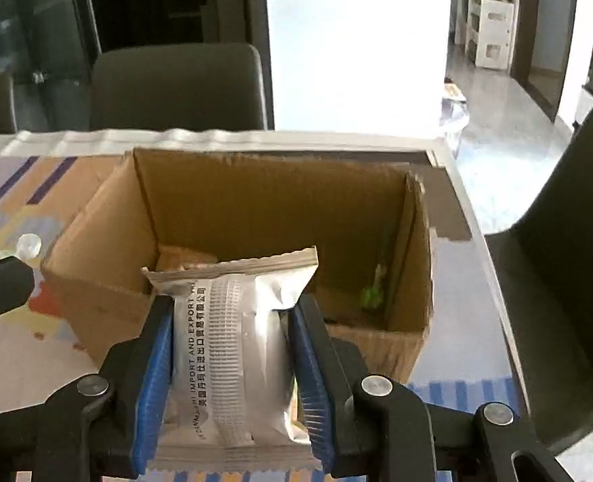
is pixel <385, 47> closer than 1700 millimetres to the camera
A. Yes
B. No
A. Yes
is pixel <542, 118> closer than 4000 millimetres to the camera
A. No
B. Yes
B. Yes
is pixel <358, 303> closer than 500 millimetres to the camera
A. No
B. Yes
B. Yes
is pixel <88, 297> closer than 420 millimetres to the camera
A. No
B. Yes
B. Yes
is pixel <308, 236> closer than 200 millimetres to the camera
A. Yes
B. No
B. No
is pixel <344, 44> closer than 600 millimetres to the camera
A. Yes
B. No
B. No
